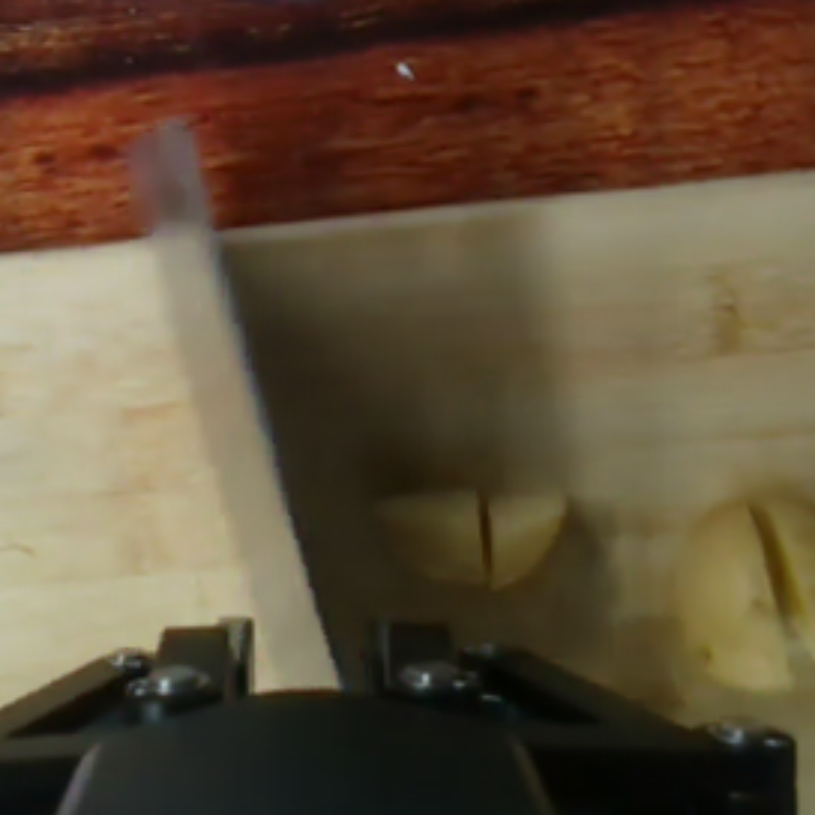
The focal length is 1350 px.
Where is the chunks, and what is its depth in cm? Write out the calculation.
Position in the image: (474, 534)
Edge pixels: (391, 539), (555, 539)
Apparent size = 555 - 391 = 164 px
Actual size ≈ 3.8 cm
Depth = focal length * actual size / apparent size = 1350 * 3.8 / 164 = 31.3 cm
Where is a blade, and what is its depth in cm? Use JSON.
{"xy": [229, 423], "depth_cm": 31.5}
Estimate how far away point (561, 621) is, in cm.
31.5
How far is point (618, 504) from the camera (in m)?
0.31
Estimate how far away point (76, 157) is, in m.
0.33
